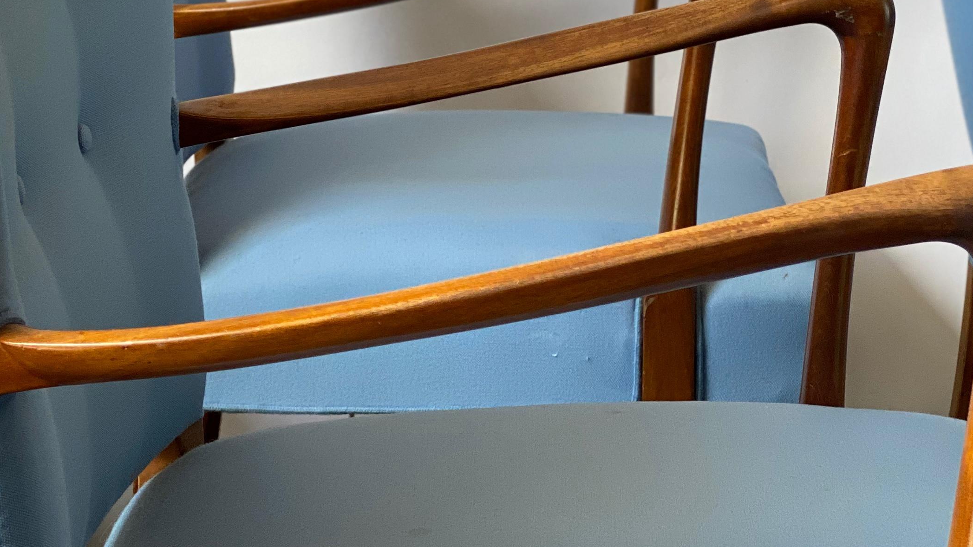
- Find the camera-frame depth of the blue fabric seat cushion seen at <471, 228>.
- Roughly 1.67m
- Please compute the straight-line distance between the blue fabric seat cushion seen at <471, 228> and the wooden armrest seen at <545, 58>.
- Roughly 0.20m
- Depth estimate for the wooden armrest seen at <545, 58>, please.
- Roughly 1.51m
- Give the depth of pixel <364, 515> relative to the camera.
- Roughly 1.36m
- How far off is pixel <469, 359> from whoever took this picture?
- Roughly 1.63m
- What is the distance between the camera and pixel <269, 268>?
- Roughly 1.66m
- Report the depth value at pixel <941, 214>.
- Roughly 1.14m
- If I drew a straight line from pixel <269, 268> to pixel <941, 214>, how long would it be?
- Roughly 0.63m
